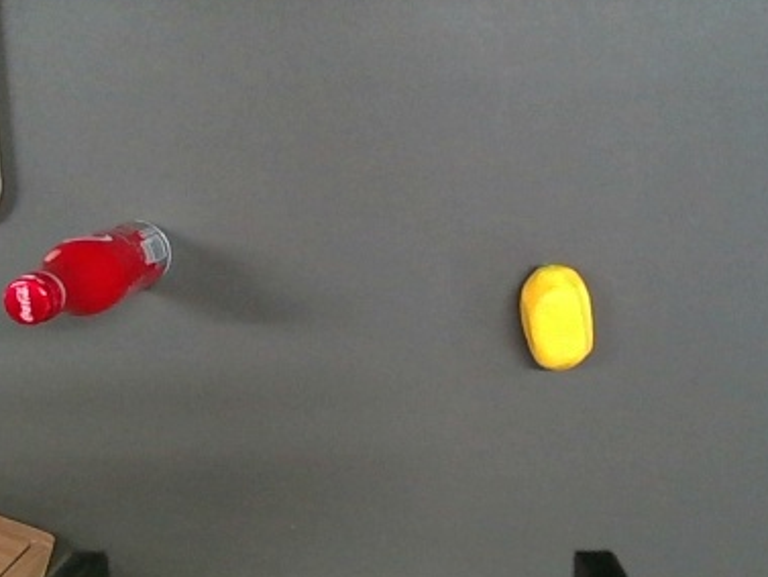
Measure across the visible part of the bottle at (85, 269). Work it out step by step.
Real size ≈ 5.0 cm
Opposite edges: (76, 239), (98, 313)
Apparent size = √((98 - 76)² + (313 - 239)²) = 77 px
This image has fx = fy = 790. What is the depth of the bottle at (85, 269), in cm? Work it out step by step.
Depth = focal length × real size / apparent size = 790 × 5.0 / 77 = 51.3 cm
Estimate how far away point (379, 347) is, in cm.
62.3
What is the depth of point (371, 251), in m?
0.608
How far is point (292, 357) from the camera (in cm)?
62.5
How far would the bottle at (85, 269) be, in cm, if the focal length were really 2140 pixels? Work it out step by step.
Depth = focal length × real size / apparent size = 2140 × 5.0 / 77 = 139.0 cm
